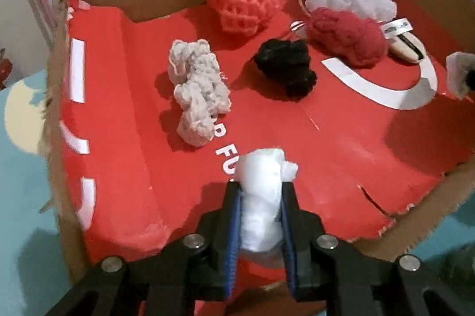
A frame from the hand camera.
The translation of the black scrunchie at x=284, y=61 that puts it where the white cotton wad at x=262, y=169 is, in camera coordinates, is 1.5 centimetres left, 5.8 centimetres down and 5.9 centimetres back.
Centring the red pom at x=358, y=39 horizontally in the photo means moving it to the left.
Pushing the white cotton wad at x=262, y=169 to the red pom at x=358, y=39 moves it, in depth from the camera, farther
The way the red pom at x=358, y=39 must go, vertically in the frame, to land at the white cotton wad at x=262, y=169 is down.
